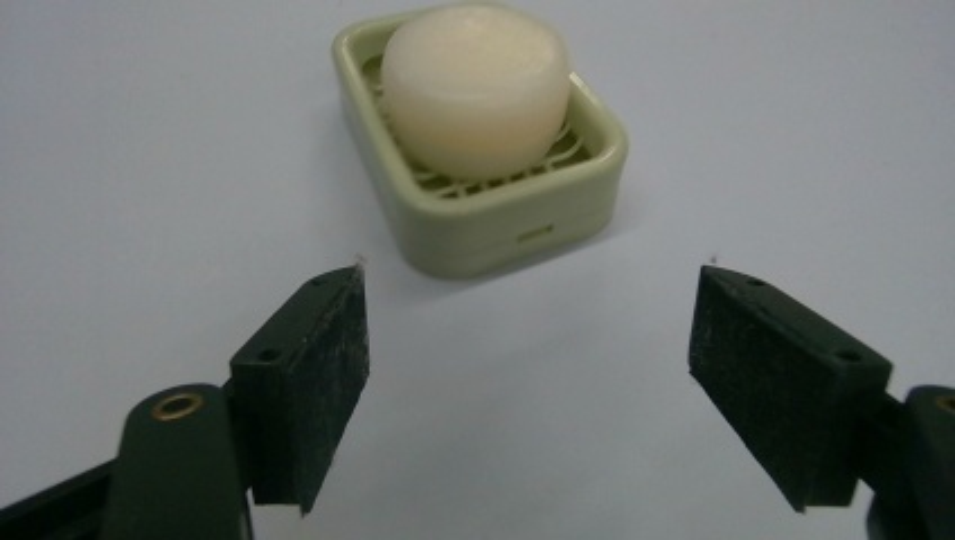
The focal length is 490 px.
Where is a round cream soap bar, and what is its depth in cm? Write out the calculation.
Pixel: (476, 66)
Opposite edges: (384, 92), (568, 92)
Size in the image = 568 − 384 = 184 px
Physical size ≈ 6.5 cm
Depth = focal length × physical size / size in the image = 490 × 6.5 / 184 = 17.3 cm
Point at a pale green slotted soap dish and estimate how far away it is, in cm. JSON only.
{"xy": [469, 226], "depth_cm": 15.6}
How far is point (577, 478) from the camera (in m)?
0.137
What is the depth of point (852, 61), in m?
0.256
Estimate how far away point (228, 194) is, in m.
0.198
